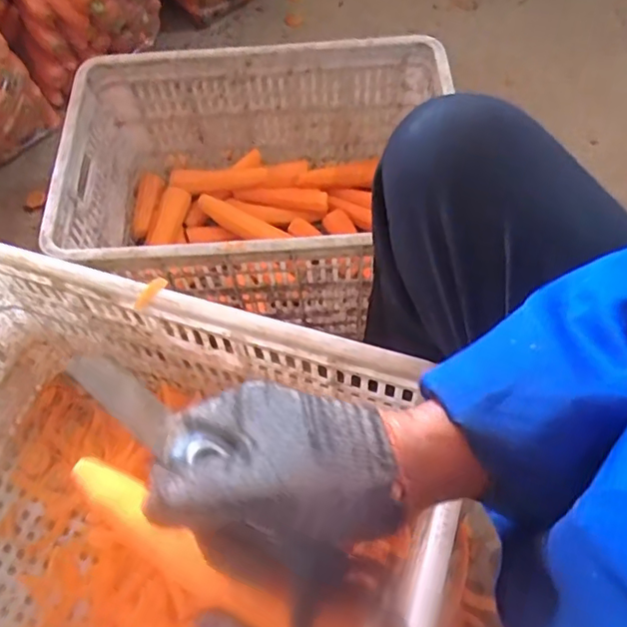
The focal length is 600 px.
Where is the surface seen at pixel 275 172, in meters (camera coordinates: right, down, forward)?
(-0.065, -0.239, 1.013)

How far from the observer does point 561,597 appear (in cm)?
25.9

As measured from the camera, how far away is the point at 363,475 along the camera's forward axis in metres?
0.271

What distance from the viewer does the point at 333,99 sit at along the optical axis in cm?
95.3

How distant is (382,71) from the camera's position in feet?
2.980

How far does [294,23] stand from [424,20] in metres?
0.307

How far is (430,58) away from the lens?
865 millimetres

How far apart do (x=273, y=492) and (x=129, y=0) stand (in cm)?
118.3

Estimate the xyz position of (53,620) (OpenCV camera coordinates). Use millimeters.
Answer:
(-314, 371, 723)

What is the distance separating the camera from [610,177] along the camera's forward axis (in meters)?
1.119

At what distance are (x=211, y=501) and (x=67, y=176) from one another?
670 millimetres

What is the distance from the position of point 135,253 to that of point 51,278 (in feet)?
0.326

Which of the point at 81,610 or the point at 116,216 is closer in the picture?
the point at 81,610

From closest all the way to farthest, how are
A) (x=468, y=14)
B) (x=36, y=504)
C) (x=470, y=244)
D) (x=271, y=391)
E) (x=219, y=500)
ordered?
(x=219, y=500), (x=271, y=391), (x=470, y=244), (x=36, y=504), (x=468, y=14)

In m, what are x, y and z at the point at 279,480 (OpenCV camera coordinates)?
(-0.015, 0.073, 0.260)

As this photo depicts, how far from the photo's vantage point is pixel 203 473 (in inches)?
10.42

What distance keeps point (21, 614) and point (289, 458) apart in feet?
2.268

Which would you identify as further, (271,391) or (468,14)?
(468,14)

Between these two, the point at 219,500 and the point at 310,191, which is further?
the point at 310,191

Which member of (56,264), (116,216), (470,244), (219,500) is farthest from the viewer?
(116,216)

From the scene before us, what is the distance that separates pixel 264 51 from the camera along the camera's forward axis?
2.886ft

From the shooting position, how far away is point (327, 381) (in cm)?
62.6

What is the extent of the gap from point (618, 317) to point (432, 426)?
4.27 inches
